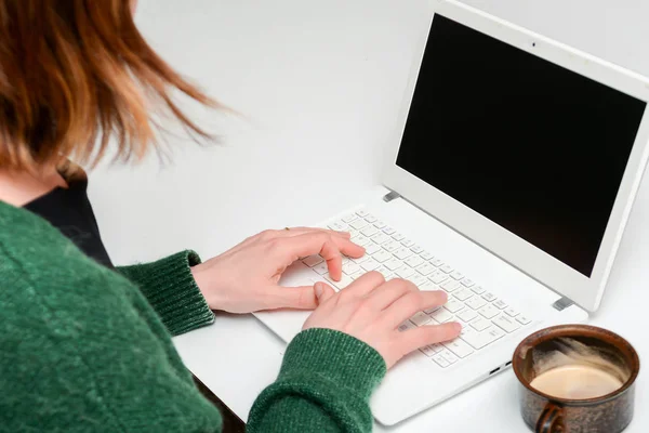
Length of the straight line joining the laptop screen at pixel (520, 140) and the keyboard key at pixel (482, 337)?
Approx. 0.22 metres
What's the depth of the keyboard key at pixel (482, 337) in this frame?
Approx. 1.31 metres
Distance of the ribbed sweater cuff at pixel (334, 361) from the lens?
Approx. 1.24 metres
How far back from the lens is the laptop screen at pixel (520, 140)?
Approx. 1.38 metres
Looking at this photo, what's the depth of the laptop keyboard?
Approx. 1.41 metres
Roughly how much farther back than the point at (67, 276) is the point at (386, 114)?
Approx. 0.73 metres
